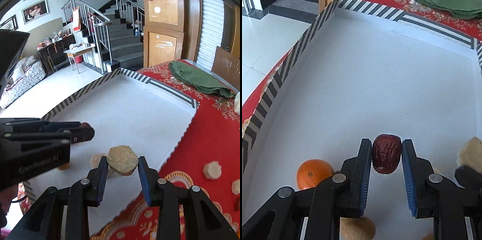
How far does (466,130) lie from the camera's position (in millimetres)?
180

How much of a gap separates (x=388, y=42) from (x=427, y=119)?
0.383ft

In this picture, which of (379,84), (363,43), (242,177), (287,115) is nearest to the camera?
(242,177)

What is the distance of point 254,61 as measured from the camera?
115.2cm

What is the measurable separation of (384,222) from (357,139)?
82 millimetres

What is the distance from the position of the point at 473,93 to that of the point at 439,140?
9.2 cm

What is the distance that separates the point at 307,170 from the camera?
0.120 metres

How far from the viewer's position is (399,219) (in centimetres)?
14.0

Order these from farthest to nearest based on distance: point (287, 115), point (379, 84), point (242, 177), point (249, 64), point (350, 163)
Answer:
point (249, 64), point (379, 84), point (287, 115), point (242, 177), point (350, 163)

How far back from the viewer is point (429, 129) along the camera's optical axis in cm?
17.8

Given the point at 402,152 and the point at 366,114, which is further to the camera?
the point at 366,114

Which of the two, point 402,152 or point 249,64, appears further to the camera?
point 249,64

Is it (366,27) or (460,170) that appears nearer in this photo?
(460,170)

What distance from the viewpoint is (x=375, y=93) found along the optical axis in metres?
0.188

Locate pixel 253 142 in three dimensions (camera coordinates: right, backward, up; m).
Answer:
(-0.097, -0.137, -0.022)

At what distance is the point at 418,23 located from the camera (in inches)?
8.33

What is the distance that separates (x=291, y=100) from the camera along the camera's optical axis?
17.4 centimetres

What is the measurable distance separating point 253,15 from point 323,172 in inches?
79.77

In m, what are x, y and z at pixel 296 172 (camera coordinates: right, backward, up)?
(-0.060, -0.149, -0.048)

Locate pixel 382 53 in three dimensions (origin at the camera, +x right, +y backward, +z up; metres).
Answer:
(0.025, -0.212, 0.083)

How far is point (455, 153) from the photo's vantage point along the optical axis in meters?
0.168

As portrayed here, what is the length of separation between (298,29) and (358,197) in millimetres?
1577

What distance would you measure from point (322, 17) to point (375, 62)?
0.090 meters
